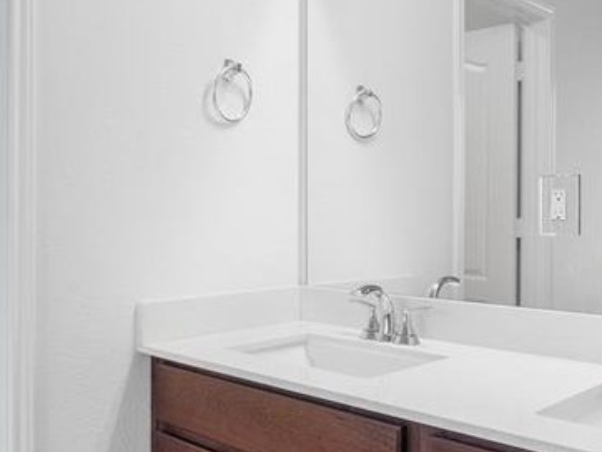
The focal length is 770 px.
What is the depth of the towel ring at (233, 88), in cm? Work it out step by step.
Opposite edges: (229, 58), (229, 126)
Actual size ~ 18.9 cm
Size in pixels = 126 - 58 = 68 px
Depth = focal length * actual size / size in pixels = 770 * 18.9 / 68 = 214.0 cm
